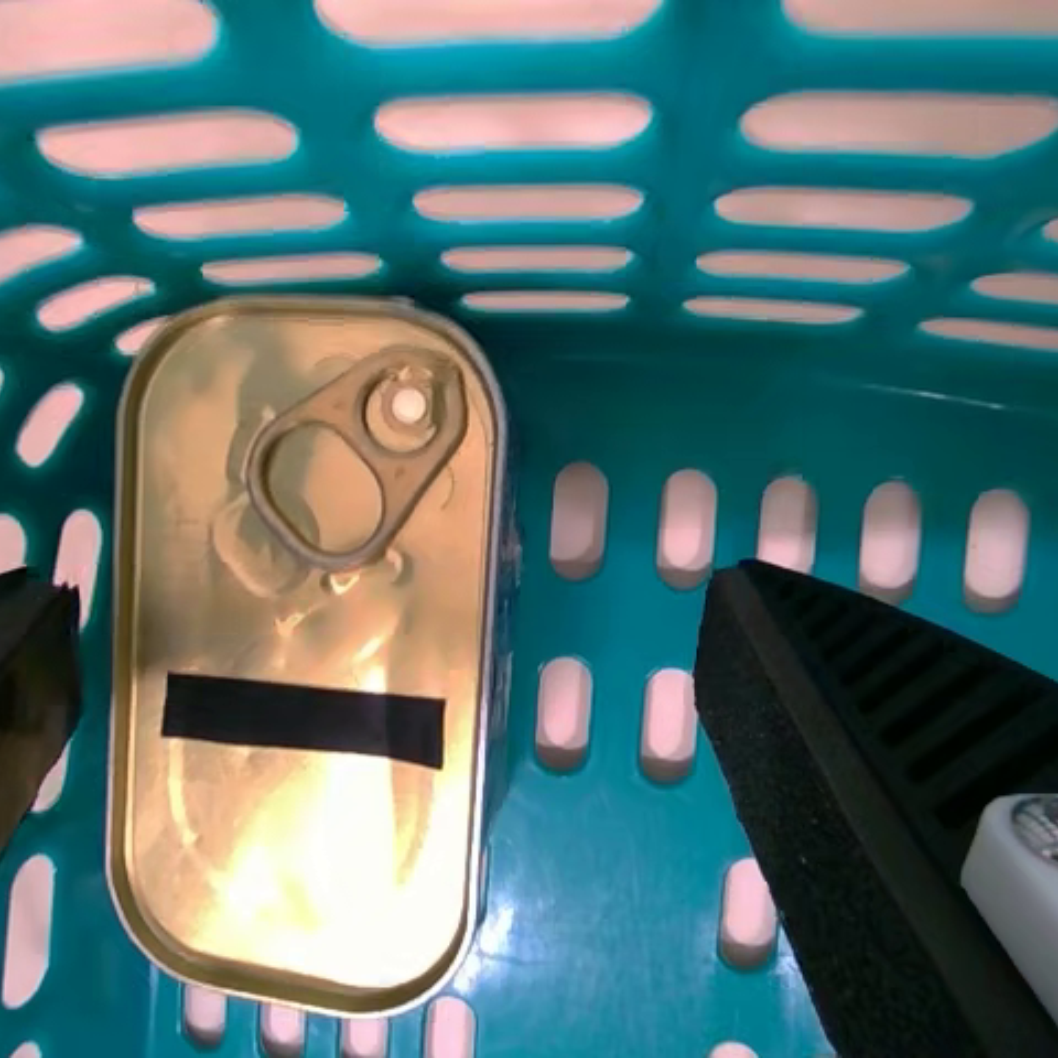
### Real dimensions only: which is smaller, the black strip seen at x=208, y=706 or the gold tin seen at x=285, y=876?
black strip

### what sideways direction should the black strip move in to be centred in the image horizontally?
right

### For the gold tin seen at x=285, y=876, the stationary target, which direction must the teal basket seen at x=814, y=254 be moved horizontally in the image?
left

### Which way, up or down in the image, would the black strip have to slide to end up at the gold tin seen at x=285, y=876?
down

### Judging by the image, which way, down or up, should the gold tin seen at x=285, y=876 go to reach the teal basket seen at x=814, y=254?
up

